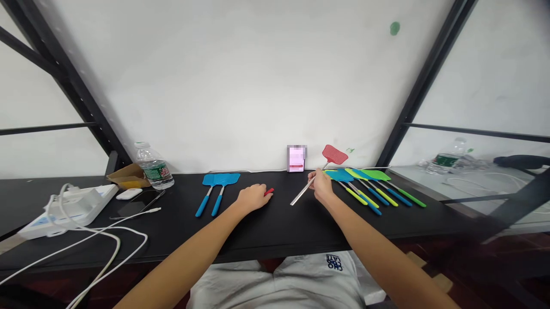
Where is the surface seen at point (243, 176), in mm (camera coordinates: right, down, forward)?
(-150, 125, 606)

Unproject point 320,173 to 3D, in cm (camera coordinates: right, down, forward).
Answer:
(13.1, 7.4, 41.6)

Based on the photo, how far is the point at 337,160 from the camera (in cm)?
49.9

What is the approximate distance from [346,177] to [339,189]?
9.9 centimetres

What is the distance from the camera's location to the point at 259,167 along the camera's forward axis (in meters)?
0.62

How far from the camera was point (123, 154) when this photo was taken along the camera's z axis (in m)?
0.56

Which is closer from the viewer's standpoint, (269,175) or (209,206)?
(209,206)

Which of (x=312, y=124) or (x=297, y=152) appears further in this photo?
(x=297, y=152)

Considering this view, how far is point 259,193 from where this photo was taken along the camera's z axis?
39.2 centimetres

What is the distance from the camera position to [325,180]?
38.8 cm

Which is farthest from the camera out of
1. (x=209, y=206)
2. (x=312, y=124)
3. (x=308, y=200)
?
(x=312, y=124)

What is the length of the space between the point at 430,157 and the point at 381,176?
0.39 metres

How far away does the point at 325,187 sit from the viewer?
1.202ft

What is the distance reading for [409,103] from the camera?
1.768 feet

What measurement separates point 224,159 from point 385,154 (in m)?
0.76

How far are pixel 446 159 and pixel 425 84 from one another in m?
0.44

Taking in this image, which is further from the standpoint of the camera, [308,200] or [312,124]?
[312,124]

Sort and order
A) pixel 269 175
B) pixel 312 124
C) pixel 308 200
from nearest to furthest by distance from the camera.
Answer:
pixel 308 200
pixel 312 124
pixel 269 175

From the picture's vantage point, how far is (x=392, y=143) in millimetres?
629

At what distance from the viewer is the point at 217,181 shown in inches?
21.49

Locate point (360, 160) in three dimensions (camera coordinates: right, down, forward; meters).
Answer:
(0.417, 0.039, 0.686)

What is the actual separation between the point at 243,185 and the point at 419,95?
2.656 feet

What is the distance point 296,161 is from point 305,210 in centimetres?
28.6
